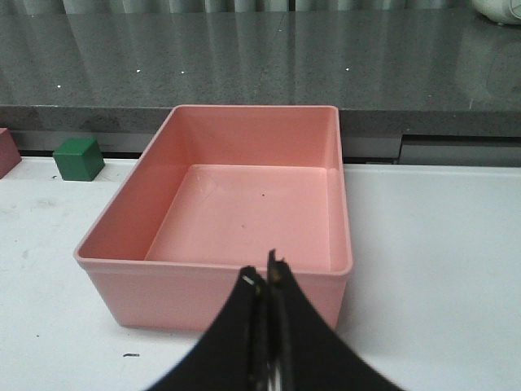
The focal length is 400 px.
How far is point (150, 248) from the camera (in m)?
0.50
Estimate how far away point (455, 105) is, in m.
0.59
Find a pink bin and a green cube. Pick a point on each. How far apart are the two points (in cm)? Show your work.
Pink bin: at (232, 183), depth ≈ 60.5 cm
Green cube: at (78, 158), depth ≈ 61.1 cm
Gap across the image ≈ 23.6 cm
Depth gap = 61.1 - 60.5 = 0.6 cm
Total distance = sqrt(gap across the image^2 + depth gap^2) = sqrt(23.6^2 + 0.6^2) = 23.6 cm
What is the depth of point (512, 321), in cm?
40.2
